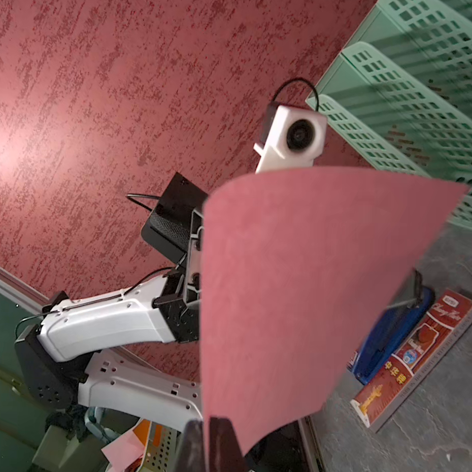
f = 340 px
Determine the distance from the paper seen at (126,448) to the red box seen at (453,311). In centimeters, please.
74.6 centimeters
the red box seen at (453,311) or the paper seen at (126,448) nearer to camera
The red box, I think.
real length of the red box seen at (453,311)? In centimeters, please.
I'd guess 19.3 centimeters.
